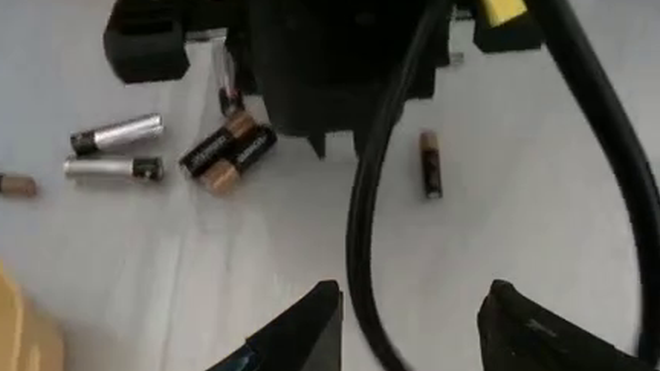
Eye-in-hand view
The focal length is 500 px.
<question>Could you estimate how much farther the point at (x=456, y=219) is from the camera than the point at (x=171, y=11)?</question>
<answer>Depth difference is 7.2 cm.</answer>
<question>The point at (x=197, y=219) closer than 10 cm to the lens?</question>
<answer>no</answer>
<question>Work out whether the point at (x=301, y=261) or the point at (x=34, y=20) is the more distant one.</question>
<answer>Looks like the point at (x=34, y=20).</answer>
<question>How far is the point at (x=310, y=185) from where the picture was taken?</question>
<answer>Around 28.1 cm.</answer>
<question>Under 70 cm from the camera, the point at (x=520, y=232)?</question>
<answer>yes</answer>
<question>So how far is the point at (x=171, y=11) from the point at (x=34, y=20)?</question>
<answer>Best guess: 18.5 cm.</answer>
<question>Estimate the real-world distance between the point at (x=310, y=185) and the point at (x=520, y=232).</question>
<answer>Around 12.0 cm.</answer>
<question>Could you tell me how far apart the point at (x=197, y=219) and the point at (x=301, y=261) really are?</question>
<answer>The distance is about 6.1 cm.</answer>
